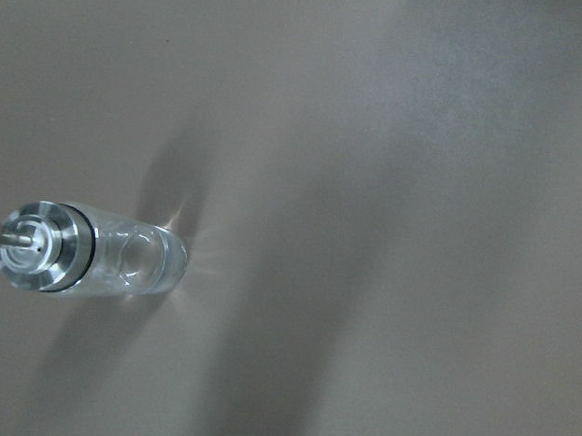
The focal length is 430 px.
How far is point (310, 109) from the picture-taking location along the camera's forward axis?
40.7 cm

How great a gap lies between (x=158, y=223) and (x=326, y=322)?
182mm

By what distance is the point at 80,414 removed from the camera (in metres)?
0.397

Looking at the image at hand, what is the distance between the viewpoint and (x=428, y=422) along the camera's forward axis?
1.191 feet

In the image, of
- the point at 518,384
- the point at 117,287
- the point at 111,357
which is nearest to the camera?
the point at 117,287

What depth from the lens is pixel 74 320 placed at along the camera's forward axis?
1.340ft

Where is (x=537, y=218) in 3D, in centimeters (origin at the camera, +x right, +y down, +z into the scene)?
(21.3, 0.1, 37.3)

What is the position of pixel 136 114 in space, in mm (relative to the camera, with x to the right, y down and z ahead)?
(-152, -102, 426)

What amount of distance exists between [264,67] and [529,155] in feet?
0.836

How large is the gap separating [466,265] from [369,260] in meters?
0.083

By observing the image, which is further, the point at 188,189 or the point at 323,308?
the point at 188,189

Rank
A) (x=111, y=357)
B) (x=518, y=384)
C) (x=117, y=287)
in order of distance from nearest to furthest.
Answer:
(x=117, y=287) < (x=518, y=384) < (x=111, y=357)

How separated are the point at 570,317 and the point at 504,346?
0.194 feet

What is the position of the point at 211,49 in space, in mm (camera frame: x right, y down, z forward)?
(-78, -166, 425)

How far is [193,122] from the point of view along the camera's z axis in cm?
41.8

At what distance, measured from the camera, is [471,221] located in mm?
379

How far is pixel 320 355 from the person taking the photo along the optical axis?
0.379 metres

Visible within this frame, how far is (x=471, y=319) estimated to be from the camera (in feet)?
1.211

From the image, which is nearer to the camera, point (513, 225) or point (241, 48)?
point (513, 225)

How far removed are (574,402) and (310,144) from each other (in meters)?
0.311

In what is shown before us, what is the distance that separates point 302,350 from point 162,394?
0.133 metres

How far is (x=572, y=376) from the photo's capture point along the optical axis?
35.5 cm

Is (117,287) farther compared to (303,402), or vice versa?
(303,402)
